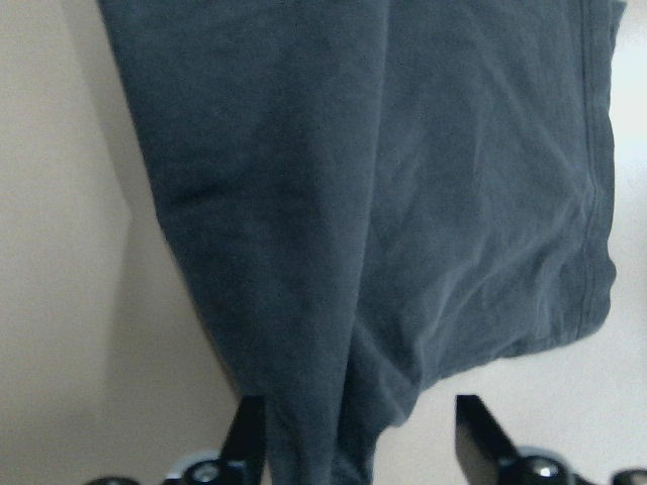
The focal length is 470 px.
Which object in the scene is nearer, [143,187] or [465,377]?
[143,187]

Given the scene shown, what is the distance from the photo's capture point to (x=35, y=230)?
145mm

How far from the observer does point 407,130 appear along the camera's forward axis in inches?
9.58

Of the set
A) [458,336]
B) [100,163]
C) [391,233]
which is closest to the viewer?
[100,163]

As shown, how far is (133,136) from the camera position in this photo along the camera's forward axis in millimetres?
170

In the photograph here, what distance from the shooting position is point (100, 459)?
15.4cm

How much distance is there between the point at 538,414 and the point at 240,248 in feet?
0.857

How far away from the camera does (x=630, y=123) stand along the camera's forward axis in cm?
39.0

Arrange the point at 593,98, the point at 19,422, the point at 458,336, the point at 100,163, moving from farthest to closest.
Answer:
the point at 593,98
the point at 458,336
the point at 100,163
the point at 19,422

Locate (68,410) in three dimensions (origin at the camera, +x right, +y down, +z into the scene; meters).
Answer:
(-0.082, 0.053, 0.150)

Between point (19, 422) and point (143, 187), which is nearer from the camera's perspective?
point (19, 422)

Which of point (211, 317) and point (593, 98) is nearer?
point (211, 317)

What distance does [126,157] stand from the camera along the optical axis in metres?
0.168

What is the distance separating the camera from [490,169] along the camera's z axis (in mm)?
277

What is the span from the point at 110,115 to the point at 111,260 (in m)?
0.050

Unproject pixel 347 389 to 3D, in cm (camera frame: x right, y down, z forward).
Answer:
(1.1, 6.9, 22.3)

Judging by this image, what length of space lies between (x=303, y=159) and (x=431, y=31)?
0.122 metres

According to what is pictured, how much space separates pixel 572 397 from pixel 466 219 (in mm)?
189

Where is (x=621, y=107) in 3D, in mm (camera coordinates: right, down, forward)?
(242, -112, 381)

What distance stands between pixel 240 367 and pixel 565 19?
320mm

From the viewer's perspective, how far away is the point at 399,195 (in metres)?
0.240

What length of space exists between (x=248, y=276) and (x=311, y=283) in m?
0.025

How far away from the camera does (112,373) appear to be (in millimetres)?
159
